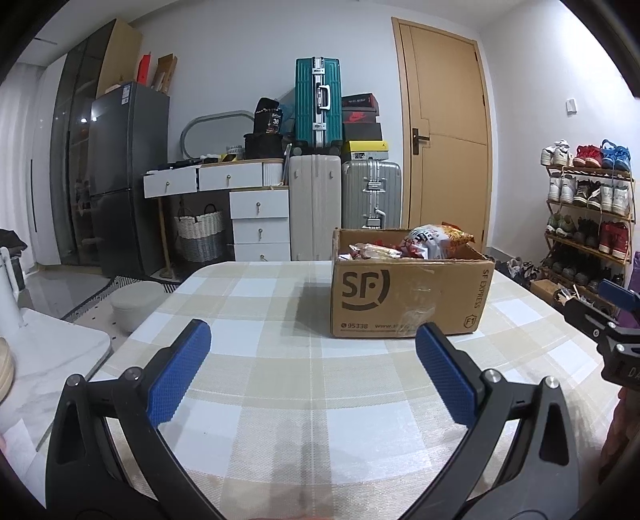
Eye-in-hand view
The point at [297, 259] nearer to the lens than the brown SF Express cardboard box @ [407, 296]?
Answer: No.
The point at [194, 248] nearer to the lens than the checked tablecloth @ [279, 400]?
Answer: No.
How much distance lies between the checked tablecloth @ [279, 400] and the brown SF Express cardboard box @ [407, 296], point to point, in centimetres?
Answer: Roughly 20.3 centimetres in a straight line.
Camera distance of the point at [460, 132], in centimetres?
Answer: I'd say 215.1 centimetres.
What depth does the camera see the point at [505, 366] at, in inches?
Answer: The depth is 9.6 inches.
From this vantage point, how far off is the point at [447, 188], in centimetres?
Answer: I'd estimate 233.0 centimetres.
